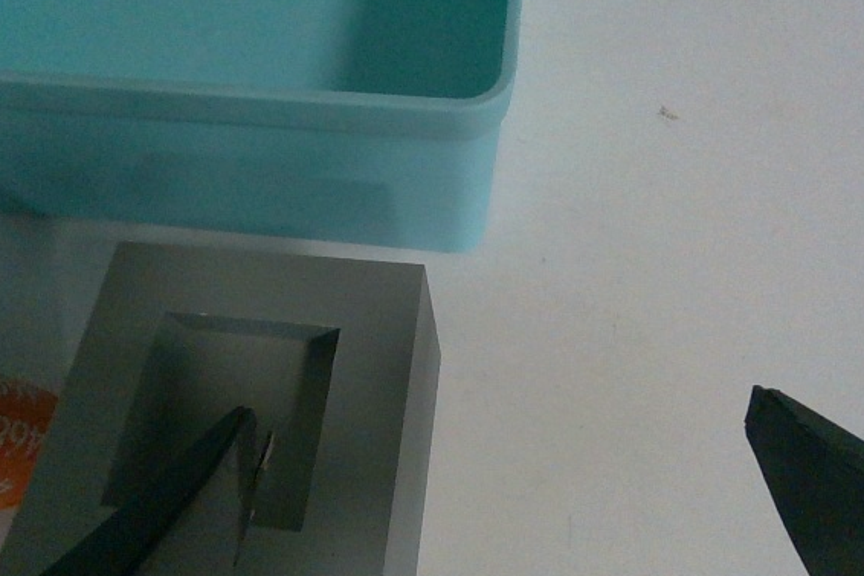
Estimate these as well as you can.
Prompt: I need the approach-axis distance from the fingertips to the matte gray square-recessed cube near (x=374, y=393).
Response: About 0.042 meters.

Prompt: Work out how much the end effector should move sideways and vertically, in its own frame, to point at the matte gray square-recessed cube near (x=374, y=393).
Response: Left by 0.021 meters and down by 0.032 meters.

